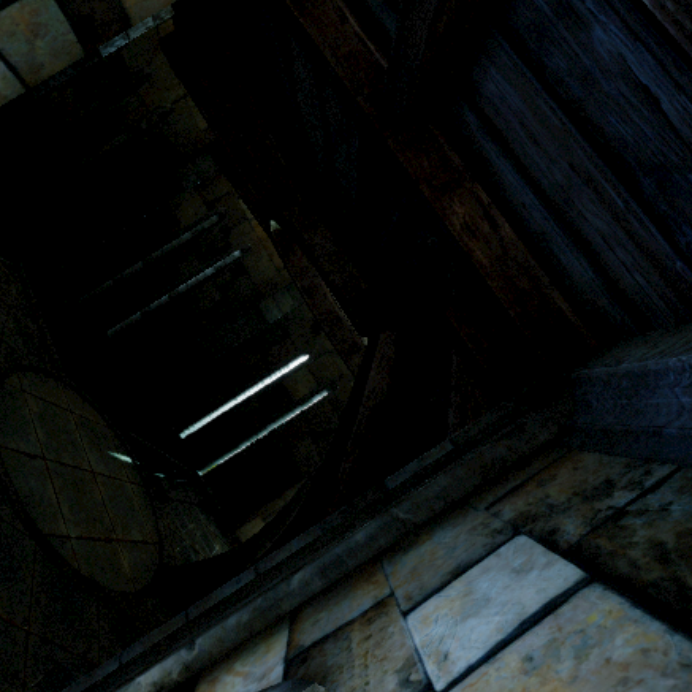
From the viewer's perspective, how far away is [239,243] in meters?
10.4

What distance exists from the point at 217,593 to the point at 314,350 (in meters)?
8.95

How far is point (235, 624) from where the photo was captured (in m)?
2.10

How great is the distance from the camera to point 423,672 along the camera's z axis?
1.23 m

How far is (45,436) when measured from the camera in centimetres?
600

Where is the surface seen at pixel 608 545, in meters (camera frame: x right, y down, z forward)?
(0.62, 0.48, 1.30)

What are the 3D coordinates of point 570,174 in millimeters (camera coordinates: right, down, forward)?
(858, -668, 2060)

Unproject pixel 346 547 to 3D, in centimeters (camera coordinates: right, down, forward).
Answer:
(-2, 85, 217)

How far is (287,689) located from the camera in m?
1.41

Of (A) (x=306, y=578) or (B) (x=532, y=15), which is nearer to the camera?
(B) (x=532, y=15)

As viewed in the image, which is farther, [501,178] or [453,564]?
[501,178]

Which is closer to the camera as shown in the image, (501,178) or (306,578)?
(306,578)

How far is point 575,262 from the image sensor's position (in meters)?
2.37

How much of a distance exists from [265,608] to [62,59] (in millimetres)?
3249

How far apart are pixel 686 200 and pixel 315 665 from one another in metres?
1.84

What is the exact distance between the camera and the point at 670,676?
0.86 meters

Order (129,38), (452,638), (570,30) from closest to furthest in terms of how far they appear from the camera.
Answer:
(452,638), (570,30), (129,38)

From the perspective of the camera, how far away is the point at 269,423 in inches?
430

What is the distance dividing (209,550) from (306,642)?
824 centimetres

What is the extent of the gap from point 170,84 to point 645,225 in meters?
7.50

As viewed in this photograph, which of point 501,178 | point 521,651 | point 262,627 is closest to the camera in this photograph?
point 521,651

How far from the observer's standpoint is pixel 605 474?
1.68m

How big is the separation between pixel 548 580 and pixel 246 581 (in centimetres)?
149
